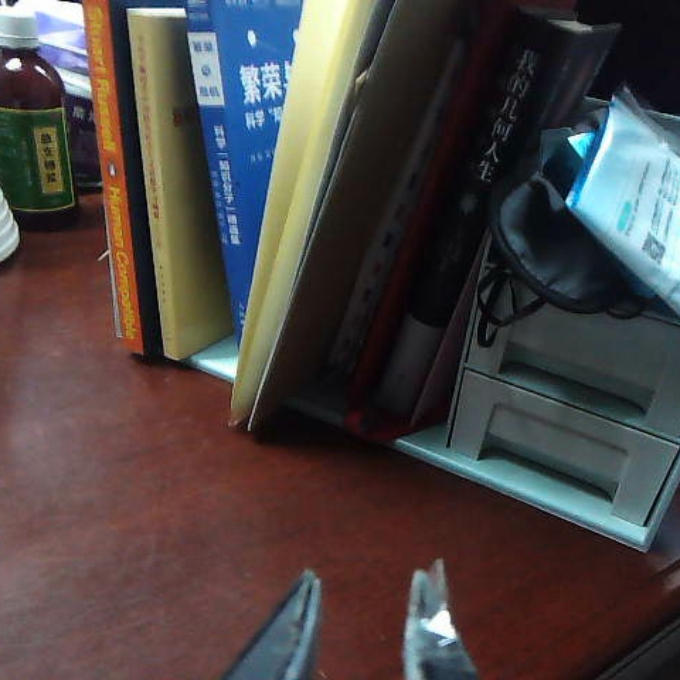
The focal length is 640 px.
To be in line with the blue book seen at (240, 38), the fingertips should slide 9.2 cm left.
In the gripper's camera frame, the direction toward the blue book seen at (240, 38) is up.
The fingertips would come level with the blue book seen at (240, 38) after a forward move of 30.6 cm.
